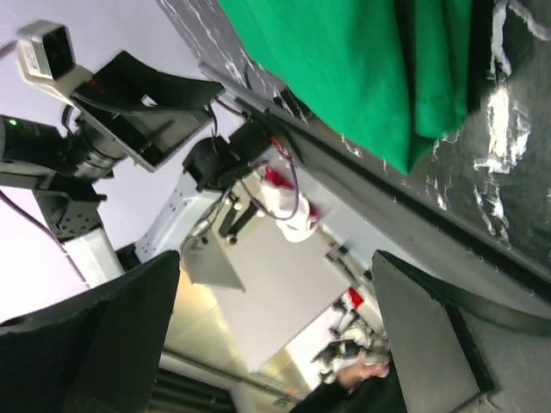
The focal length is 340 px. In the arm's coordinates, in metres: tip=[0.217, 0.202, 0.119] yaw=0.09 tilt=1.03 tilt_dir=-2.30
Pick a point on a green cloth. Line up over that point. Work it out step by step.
Green cloth: pixel (381, 75)
Spot straight below the gripper: (410, 138)
Error right in the picture ≈ -0.027 m
Error up in the picture ≈ 0.026 m
Picture right, in the arm's axes = (cos(yaw), sin(yaw)) = (cos(0.09), sin(0.09)) = (0.996, 0.090)
Picture up, in the arm's axes = (-sin(yaw), cos(yaw)) = (-0.090, 0.996)
Move = error right * picture right + error up * picture up = -0.027 * (0.996, 0.090) + 0.026 * (-0.090, 0.996) = (-0.029, 0.023) m
New position = tip + move = (0.217, 0.202) + (-0.029, 0.023) = (0.188, 0.225) m
Distance to move = sqrt((-0.029)^2 + 0.023^2) = 0.037 m
Lined up before the move (within 0.02 m)? 0.037 >= 0.02, so no
